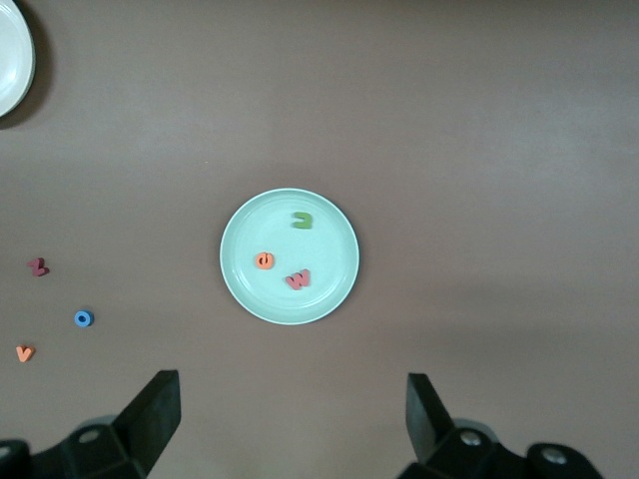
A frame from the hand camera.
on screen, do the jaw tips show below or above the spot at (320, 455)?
Above

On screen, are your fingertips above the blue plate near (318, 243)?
Nope

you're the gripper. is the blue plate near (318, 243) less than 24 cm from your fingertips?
Nope

